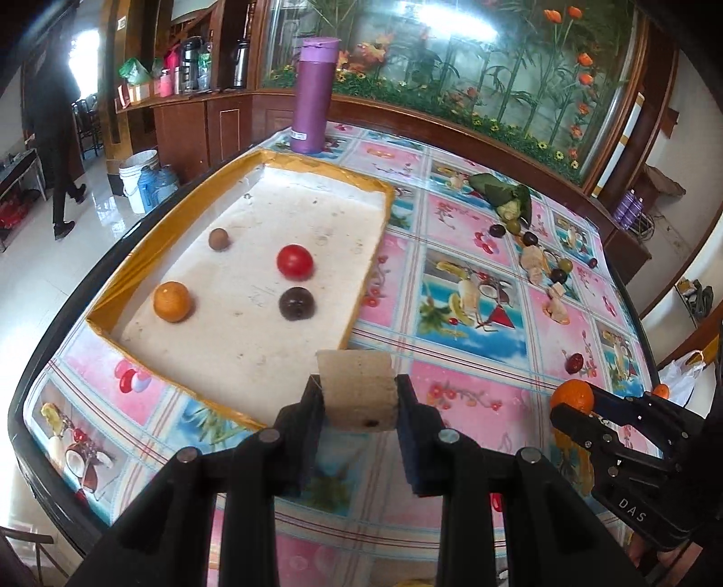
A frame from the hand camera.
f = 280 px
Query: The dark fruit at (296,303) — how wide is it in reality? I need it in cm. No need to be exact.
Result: Around 3 centimeters
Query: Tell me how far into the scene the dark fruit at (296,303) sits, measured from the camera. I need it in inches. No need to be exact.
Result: Around 8 inches
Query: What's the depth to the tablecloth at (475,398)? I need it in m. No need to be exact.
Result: Around 0.20 meters
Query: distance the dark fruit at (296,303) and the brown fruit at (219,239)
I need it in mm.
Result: Around 109 millimeters
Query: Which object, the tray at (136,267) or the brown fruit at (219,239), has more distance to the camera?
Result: The brown fruit
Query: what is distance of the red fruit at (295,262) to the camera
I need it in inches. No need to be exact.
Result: Around 9 inches
